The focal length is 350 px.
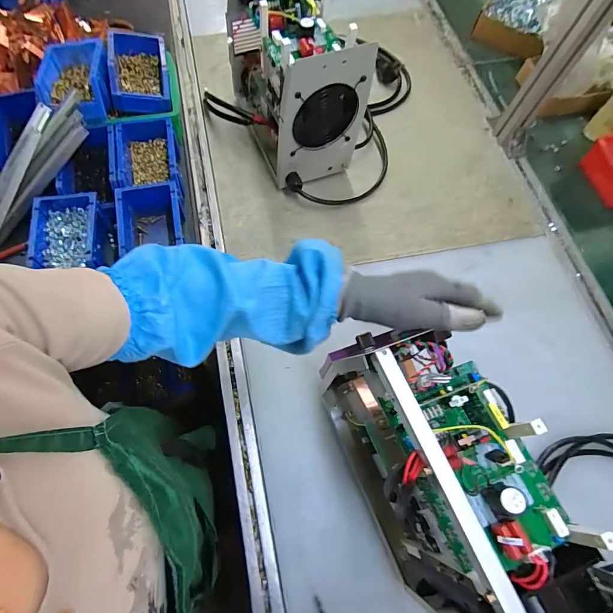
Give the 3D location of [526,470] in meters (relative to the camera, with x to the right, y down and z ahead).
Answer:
(0.210, 0.162, 0.356)

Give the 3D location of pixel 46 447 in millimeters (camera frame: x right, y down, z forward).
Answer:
(-152, 82, 183)

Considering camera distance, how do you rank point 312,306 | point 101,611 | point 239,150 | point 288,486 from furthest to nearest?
point 239,150 → point 288,486 → point 312,306 → point 101,611

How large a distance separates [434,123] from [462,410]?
0.692 meters

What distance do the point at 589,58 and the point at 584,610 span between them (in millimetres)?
925

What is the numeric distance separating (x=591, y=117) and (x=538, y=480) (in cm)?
84.6

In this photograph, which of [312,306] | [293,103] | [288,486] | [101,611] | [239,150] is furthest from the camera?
[239,150]

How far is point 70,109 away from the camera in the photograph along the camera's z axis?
0.601m

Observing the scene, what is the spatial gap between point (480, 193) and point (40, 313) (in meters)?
0.792

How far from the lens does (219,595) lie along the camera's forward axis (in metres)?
0.922

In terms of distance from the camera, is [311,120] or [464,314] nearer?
[464,314]

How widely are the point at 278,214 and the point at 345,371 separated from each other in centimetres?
34.7

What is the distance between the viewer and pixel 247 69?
31.31 inches

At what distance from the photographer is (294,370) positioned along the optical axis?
568mm

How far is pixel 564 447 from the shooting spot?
557 mm

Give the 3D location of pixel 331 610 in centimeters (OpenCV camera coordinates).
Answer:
(3.0, 38.7, 42.1)

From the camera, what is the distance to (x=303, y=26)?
58.2 cm

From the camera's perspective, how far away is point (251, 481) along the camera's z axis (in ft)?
1.624

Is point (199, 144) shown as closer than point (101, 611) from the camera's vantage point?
No

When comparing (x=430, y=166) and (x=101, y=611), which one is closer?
(x=101, y=611)

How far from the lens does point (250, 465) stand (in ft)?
1.654

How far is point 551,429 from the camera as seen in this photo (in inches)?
22.38

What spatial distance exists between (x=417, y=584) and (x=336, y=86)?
2.288 ft
